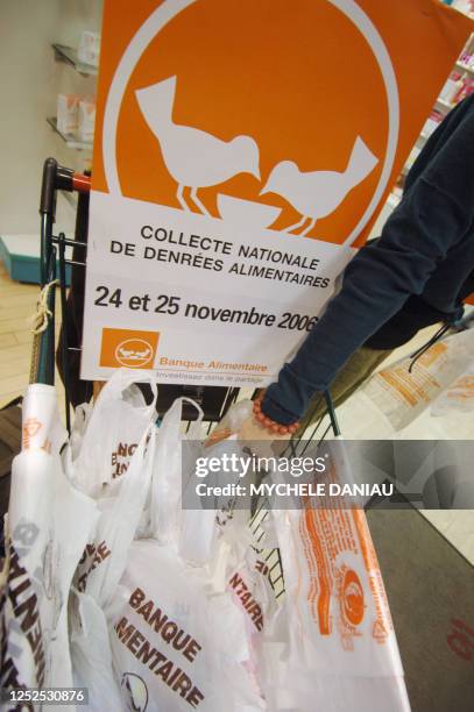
Q1. what depth is the white sign @ x=199, y=293 at
A1. I'd estimate 657 mm.

Q2. Depth of the red beaded bracelet @ x=273, y=422 from the viewer?
A2. 668 mm.

Q3. What is the distance between the camera and the white plastic bag @ x=181, y=607?
A3. 631 mm from the camera.

Q4. What's the distance to the spot at pixel x=204, y=350 from the camera position?
A4. About 739 mm.

Q5. what is distance of the spot at pixel x=404, y=50 to the camera
A5. Around 516 mm.

Q6. How far away from the viewer does the spot at pixel x=225, y=127 sit?
A6. Close to 528 mm.

Q7. The spot at pixel x=376, y=4 is less than 210 mm from camera, true?
A7. no

Q8. What's the 3D distance the white sign @ x=199, y=293 to the red beaded bracelet @ x=273, y=422?
A8. 218 mm or so.

